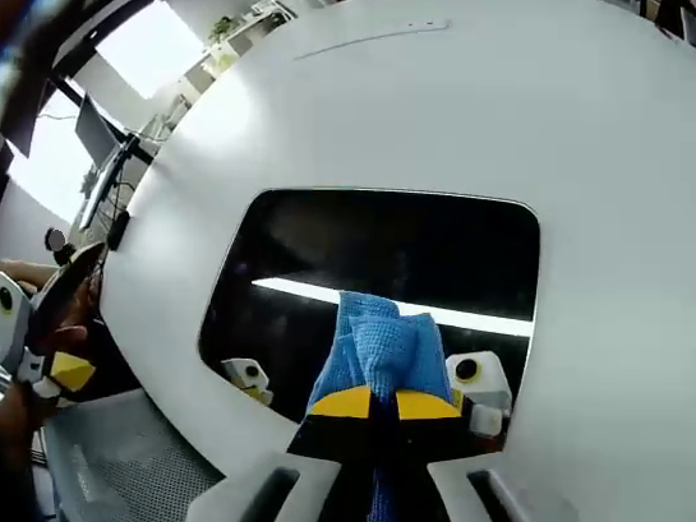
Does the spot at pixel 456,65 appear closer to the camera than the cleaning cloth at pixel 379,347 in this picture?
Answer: No.
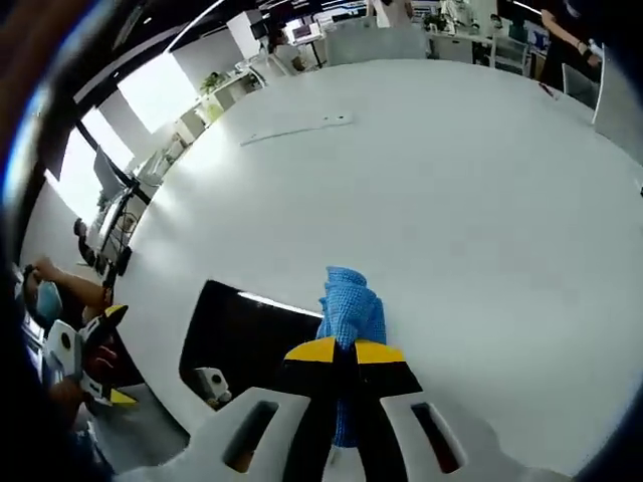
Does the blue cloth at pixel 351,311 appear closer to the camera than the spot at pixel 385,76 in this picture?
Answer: Yes.
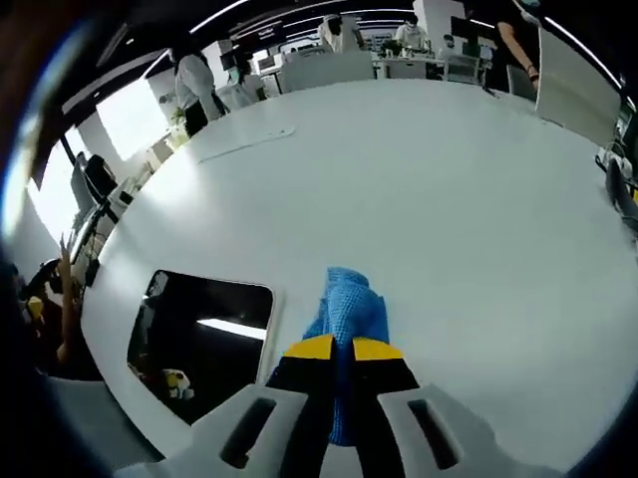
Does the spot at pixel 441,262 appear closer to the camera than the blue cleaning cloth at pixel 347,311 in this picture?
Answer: No.
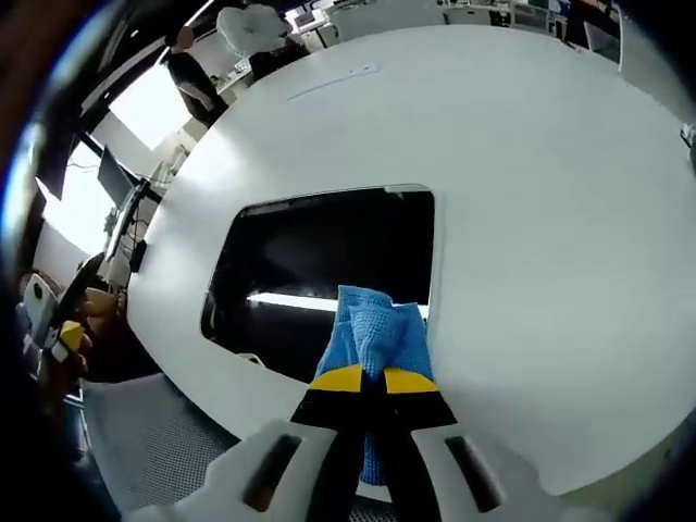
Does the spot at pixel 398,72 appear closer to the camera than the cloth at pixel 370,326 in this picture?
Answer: No.
